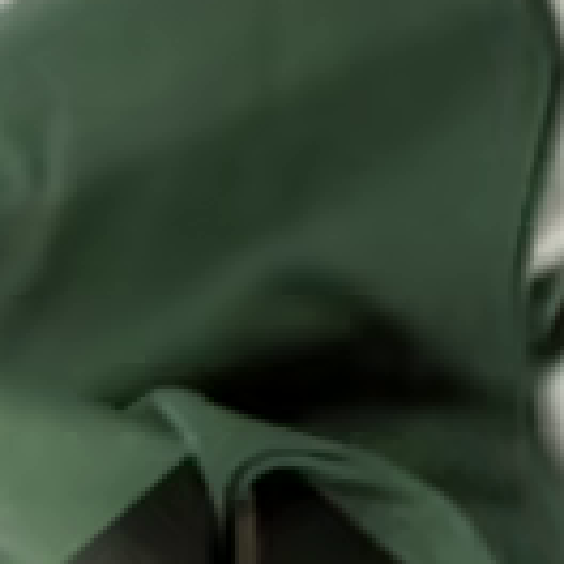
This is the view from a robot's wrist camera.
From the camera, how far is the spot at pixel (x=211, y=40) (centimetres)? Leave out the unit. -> 25
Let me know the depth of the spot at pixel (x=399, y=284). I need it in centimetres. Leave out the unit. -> 24
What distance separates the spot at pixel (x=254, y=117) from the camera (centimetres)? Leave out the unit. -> 25
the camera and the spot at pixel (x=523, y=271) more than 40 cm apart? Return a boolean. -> false
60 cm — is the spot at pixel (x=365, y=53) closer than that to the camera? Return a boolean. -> true
